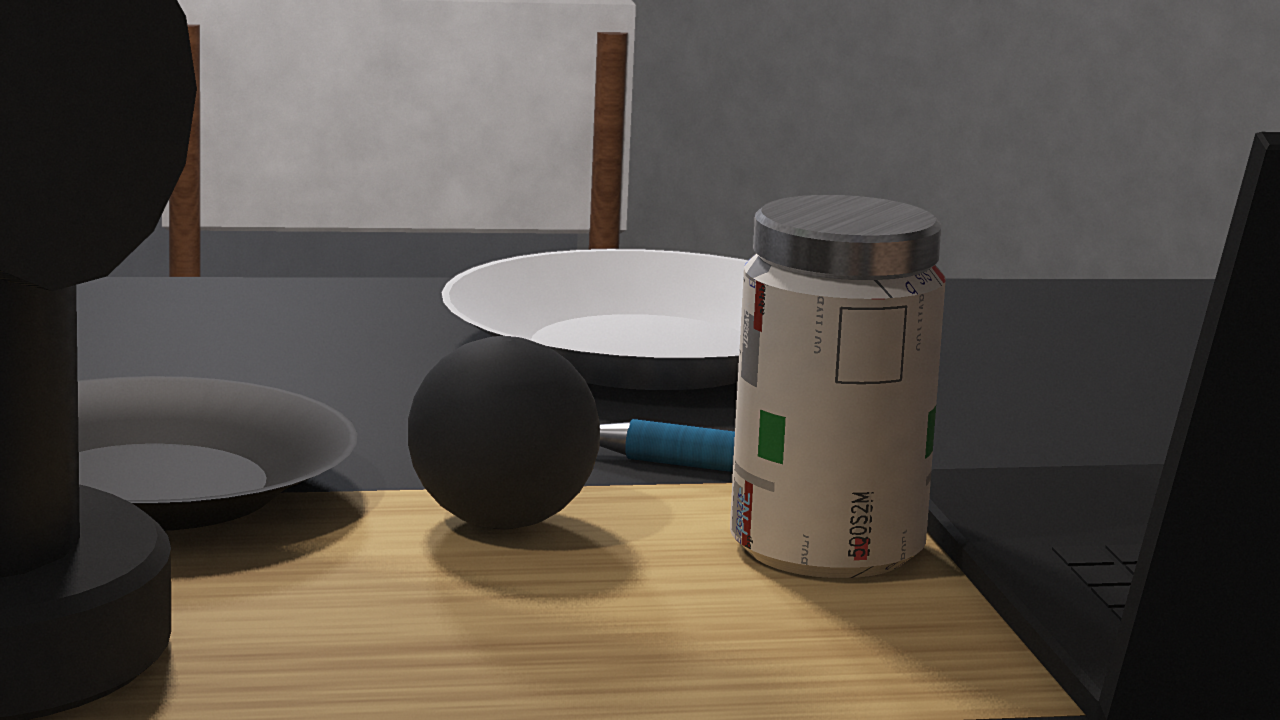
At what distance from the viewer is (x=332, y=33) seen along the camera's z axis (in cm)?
249.0

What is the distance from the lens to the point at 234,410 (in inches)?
41.34

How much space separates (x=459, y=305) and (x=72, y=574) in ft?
1.24

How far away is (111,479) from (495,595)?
167mm

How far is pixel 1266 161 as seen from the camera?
27.82 inches

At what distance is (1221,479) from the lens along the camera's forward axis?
0.77m

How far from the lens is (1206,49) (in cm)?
416.8

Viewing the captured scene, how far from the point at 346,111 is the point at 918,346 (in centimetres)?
163.9

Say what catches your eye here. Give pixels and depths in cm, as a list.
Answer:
- ball (503,432): 94.0 cm

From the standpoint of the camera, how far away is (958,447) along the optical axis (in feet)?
3.58

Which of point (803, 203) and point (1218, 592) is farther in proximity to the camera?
point (803, 203)

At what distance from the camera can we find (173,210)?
98.66 inches

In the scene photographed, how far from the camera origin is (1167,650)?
2.644ft

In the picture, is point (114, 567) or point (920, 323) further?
point (920, 323)

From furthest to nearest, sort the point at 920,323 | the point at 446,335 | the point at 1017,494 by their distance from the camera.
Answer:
the point at 446,335 > the point at 1017,494 > the point at 920,323

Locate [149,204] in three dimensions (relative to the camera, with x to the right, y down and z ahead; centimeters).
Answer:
(-14.2, -4.5, 81.3)

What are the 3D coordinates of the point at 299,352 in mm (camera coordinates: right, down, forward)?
(-143, -3, 1178)

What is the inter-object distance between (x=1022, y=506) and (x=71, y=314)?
13.71 inches
